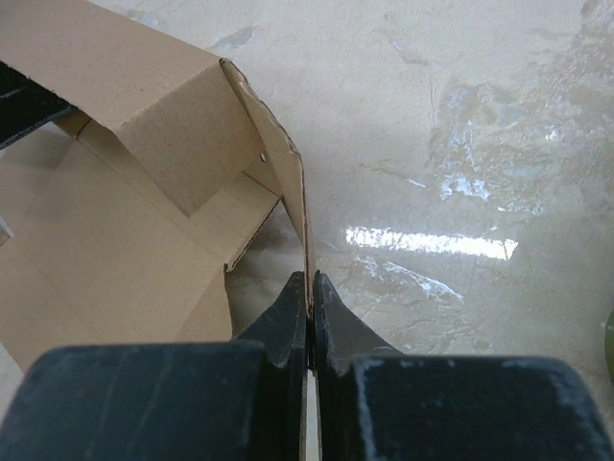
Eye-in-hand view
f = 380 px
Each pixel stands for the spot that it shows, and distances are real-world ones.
The vector from the point at (87,373) to the point at (151,90) has a length of 4.7 in.
The camera is separated from the point at (569,314) by 8.5 in.
The estimated distance from the point at (335,163) to the point at (154,318) is 5.9 in.
Depth comparison of the point at (151,90) and the point at (440,16): the farther is the point at (440,16).
Going straight from the point at (569,314) to the point at (195,101) covers 8.9 in.
Checking the point at (195,101) against the point at (87,373), the one with less depth is the point at (87,373).
